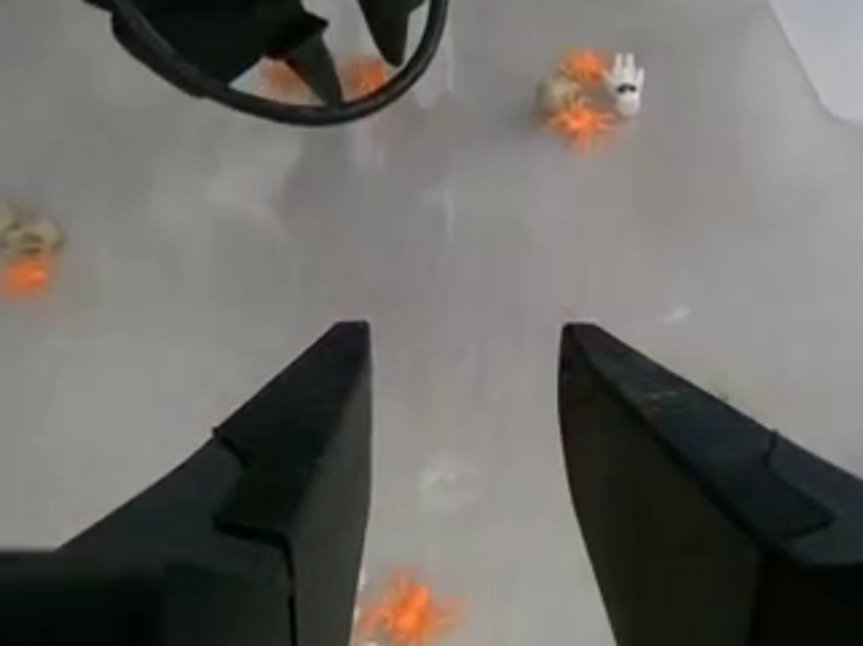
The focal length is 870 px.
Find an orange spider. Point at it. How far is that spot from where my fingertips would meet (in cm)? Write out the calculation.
Where the fingertips would meet: at (489, 375), depth ≈ 10.9 cm
Orange spider: at (411, 617), depth ≈ 27.5 cm
Forward = object depth - fingertip depth = 27.5 - 10.9 = 16.6 cm
Right of the fingertips ≈ -0.8 cm
Down from the fingertips ≈ 10.5 cm
Total distance = √(forward² + right² + down²) = √(16.6² + (-0.8)² + 10.5²) = 19.7 cm
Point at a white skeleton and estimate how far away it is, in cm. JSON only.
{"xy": [625, 79], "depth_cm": 41.2}
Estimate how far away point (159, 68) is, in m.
0.34
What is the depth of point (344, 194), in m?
0.40
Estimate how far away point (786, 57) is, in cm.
42.6
